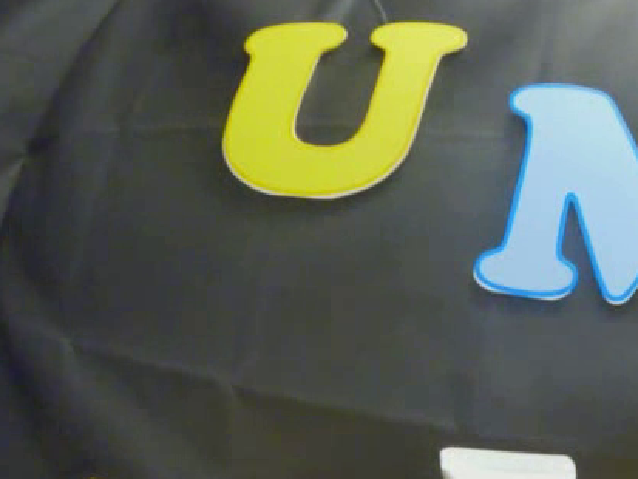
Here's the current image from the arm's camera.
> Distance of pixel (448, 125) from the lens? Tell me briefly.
Looks like 0.578 m.
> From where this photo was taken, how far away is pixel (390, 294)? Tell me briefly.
It's about 0.559 m away.
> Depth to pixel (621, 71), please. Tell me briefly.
Maybe 0.516 m.
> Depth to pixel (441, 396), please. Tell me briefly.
That's 0.514 m.
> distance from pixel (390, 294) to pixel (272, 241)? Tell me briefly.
The distance is about 0.168 m.
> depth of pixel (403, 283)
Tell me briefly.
The depth is 0.557 m.
